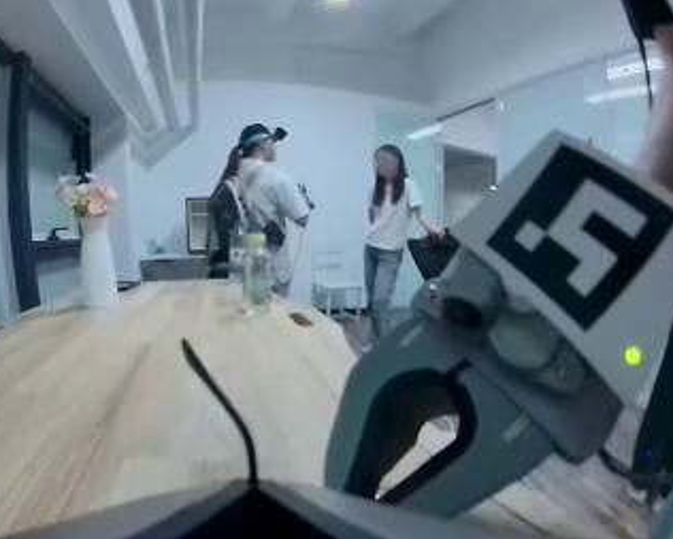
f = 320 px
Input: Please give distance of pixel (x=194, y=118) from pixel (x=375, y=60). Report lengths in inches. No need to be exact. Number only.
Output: 89
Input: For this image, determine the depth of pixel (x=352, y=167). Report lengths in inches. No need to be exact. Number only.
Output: 142
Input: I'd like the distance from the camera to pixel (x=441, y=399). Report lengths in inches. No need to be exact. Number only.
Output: 7
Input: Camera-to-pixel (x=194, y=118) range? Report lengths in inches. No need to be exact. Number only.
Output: 105
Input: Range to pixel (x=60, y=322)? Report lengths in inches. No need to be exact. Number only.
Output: 20
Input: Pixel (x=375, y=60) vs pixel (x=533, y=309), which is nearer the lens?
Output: pixel (x=533, y=309)
